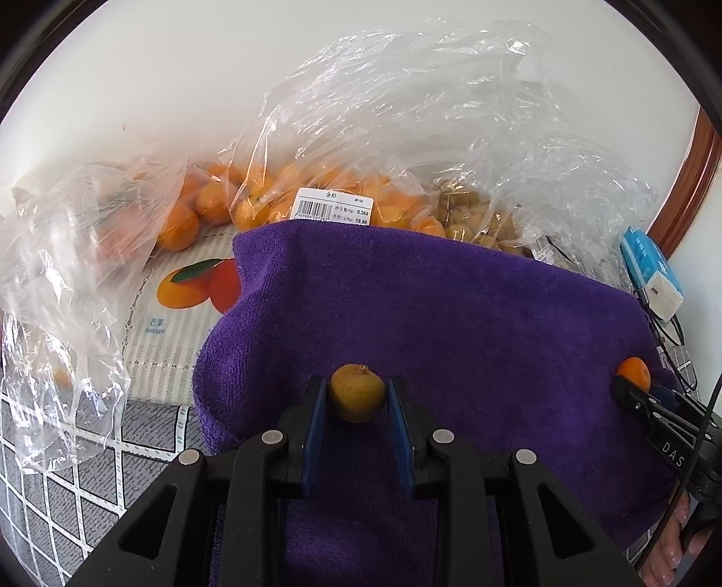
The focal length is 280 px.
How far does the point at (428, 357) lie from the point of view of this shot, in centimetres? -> 15.0 cm, roughly.
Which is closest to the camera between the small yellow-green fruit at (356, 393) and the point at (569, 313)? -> It looks like the small yellow-green fruit at (356, 393) is nearer.
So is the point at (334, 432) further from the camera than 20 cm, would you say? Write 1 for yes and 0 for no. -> 0
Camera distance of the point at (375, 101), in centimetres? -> Close to 16.9 cm.
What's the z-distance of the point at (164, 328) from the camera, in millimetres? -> Close to 147 mm.
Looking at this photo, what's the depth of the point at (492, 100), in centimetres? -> The camera is 16.7 cm from the point at (492, 100).
